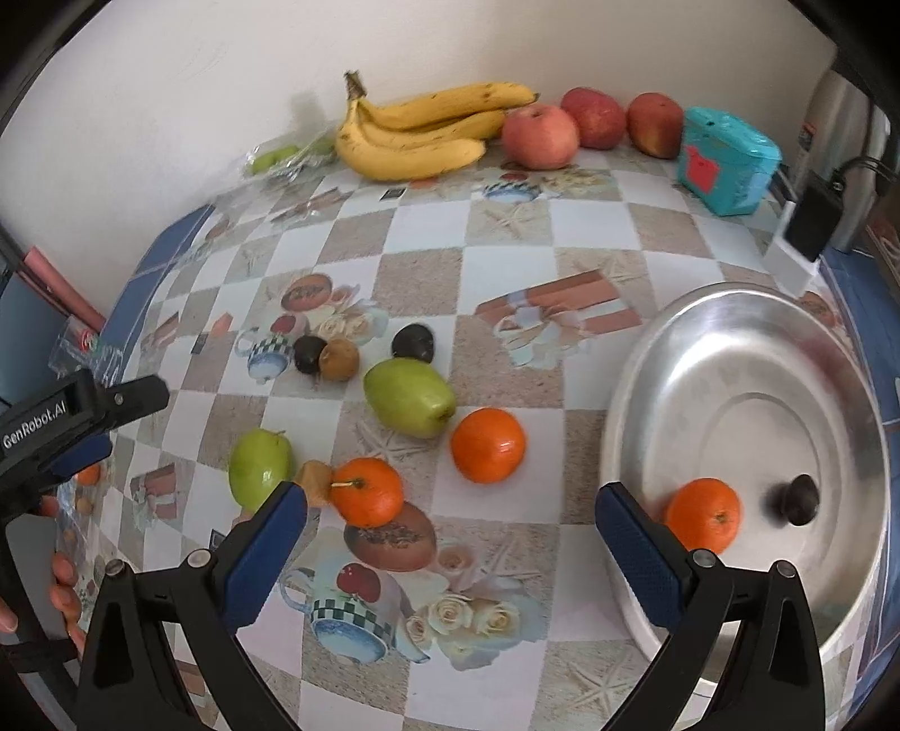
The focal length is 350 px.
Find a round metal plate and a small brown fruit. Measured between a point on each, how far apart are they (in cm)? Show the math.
Round metal plate: pixel (738, 389), depth ≈ 15.5 cm
Small brown fruit: pixel (338, 361), depth ≈ 20.1 cm
Gap across the image ≈ 24.3 cm
Depth gap = 20.1 - 15.5 = 4.6 cm
Straight-line distance = √(gap across the image² + depth gap²) = √(24.3² + 4.6²) = 24.7 cm
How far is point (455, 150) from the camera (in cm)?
26.9
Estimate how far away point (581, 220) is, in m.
0.23
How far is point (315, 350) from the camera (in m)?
0.21
